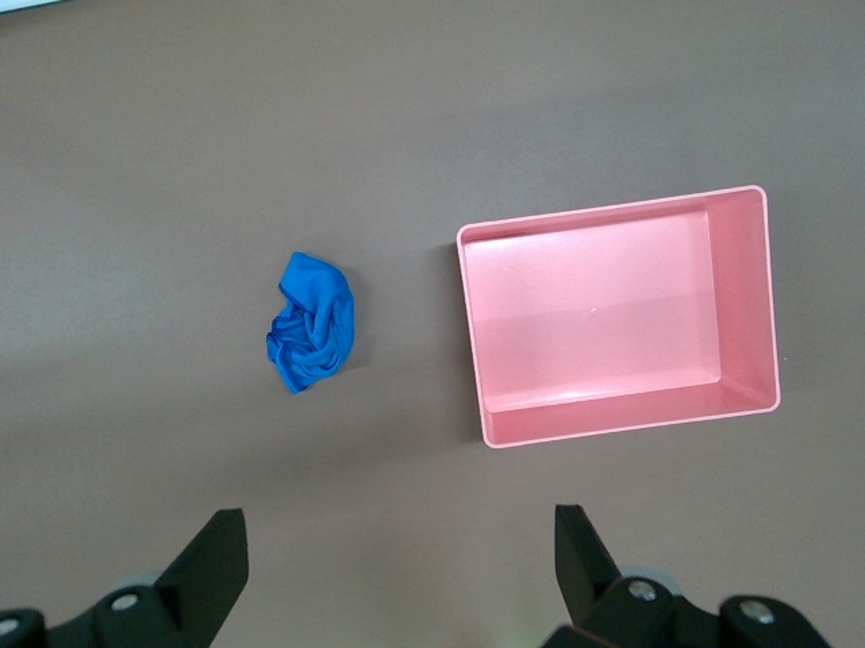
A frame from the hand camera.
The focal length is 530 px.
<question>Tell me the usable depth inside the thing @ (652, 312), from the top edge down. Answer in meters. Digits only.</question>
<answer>0.09</answer>
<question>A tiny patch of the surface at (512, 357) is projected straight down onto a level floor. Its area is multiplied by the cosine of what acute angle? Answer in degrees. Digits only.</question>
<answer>2</answer>
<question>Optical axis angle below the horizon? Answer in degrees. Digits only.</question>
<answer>83</answer>
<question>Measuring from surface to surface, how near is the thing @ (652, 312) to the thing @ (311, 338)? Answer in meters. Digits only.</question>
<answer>0.13</answer>
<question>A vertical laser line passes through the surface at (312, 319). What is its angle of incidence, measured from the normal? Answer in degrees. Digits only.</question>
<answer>40</answer>
